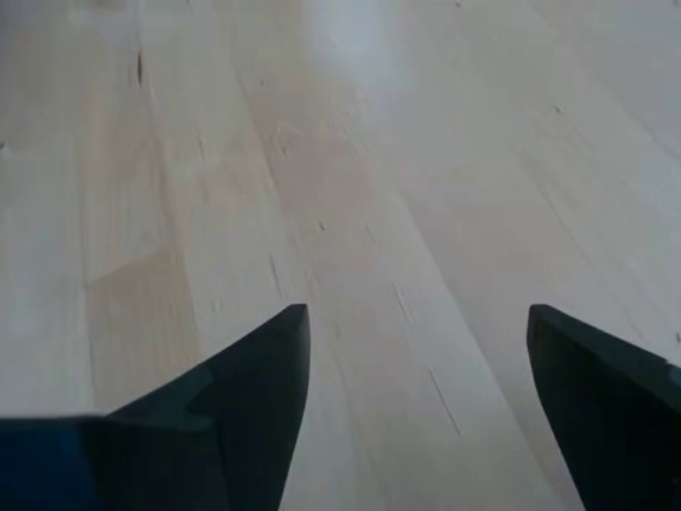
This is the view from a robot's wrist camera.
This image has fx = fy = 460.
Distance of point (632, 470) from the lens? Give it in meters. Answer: roughly 0.068 m
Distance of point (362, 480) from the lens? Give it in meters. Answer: roughly 0.142 m
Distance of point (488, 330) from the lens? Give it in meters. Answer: roughly 0.150 m
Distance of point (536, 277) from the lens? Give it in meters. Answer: roughly 0.152 m
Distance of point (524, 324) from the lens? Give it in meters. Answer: roughly 0.147 m
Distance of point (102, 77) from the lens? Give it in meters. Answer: roughly 0.271 m
